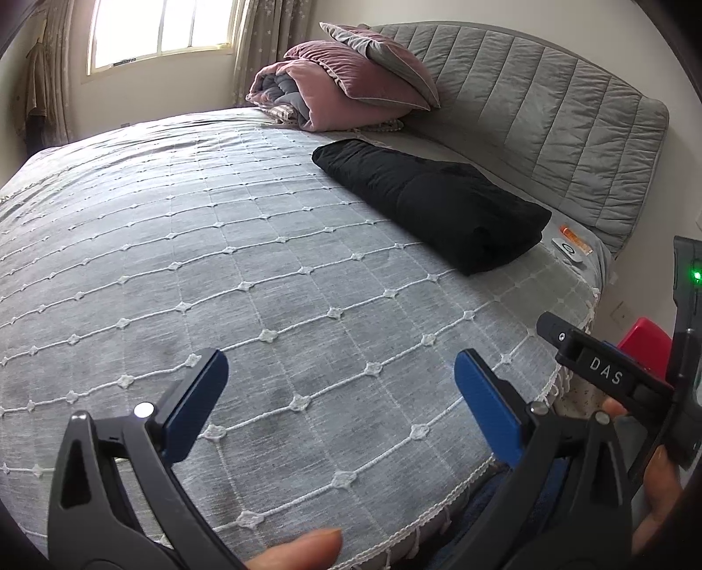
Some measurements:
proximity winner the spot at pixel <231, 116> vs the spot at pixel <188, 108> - The spot at pixel <231, 116>
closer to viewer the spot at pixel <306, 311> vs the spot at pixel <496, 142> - The spot at pixel <306, 311>
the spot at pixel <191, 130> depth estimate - 79.5 centimeters
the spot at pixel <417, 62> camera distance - 73.3 centimeters
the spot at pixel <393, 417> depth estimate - 19.2 centimeters
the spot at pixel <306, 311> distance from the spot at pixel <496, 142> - 95.7 centimeters
